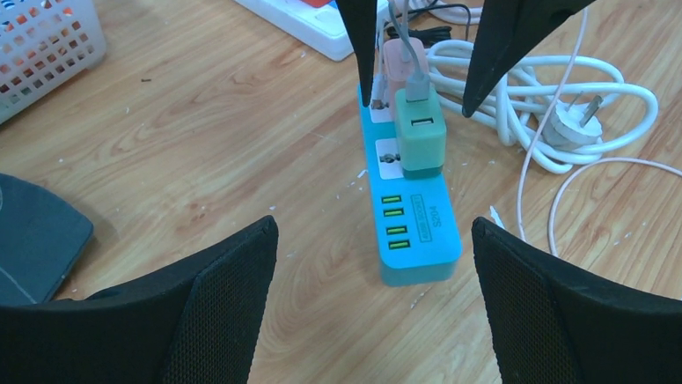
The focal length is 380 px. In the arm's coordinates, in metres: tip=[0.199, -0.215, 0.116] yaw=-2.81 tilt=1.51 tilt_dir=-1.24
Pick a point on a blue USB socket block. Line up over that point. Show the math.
Blue USB socket block: at (421, 247)
Where the gripper would land: (380, 308)
Gap right in the image ≈ 0.025 m
Gap up in the image ≈ 0.025 m
Image right, in the arm's axes = (cos(yaw), sin(yaw)) = (cos(-2.81), sin(-2.81)) = (-0.946, -0.326)
Image up, in the arm's axes = (-sin(yaw), cos(yaw)) = (0.326, -0.946)
Move = gap right × image right + gap up × image up = 0.025 × (-0.946, -0.326) + 0.025 × (0.326, -0.946) = (-0.015, -0.032) m
Goal = tip + move = (0.199, -0.215) + (-0.015, -0.032) = (0.184, -0.247) m
Distance to move = √((-0.015)² + (-0.032)²) = 0.035 m
Lined up before moving (within 0.02 m)? 0.035 ≥ 0.02, so no
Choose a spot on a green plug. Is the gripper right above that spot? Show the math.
Green plug: at (421, 121)
Where the gripper would land: (380, 308)
Gap right in the image ≈ 0.025 m
Gap up in the image ≈ 0.082 m
Image right, in the arm's axes = (cos(yaw), sin(yaw)) = (cos(-2.81), sin(-2.81)) = (-0.946, -0.326)
Image up, in the arm's axes = (-sin(yaw), cos(yaw)) = (0.326, -0.946)
Move = gap right × image right + gap up × image up = 0.025 × (-0.946, -0.326) + 0.082 × (0.326, -0.946) = (0.003, -0.086) m
Goal = tip + move = (0.199, -0.215) + (0.003, -0.086) = (0.202, -0.301) m
Distance to move = √(0.003² + (-0.086)²) = 0.086 m
Lined up (within 0.02 m)? 0.086 ≥ 0.02, so no
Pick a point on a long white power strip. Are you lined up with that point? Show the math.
Long white power strip: at (314, 25)
Where the gripper would land: (380, 308)
Gap right in the image ≈ -0.061 m
Gap up in the image ≈ 0.241 m
Image right, in the arm's axes = (cos(yaw), sin(yaw)) = (cos(-2.81), sin(-2.81)) = (-0.946, -0.326)
Image up, in the arm's axes = (-sin(yaw), cos(yaw)) = (0.326, -0.946)
Move = gap right × image right + gap up × image up = -0.061 × (-0.946, -0.326) + 0.241 × (0.326, -0.946) = (0.136, -0.208) m
Goal = tip + move = (0.199, -0.215) + (0.136, -0.208) = (0.335, -0.423) m
Distance to move = √(0.136² + (-0.208)²) = 0.249 m
Lined up (within 0.02 m)? 0.249 ≥ 0.02, so no
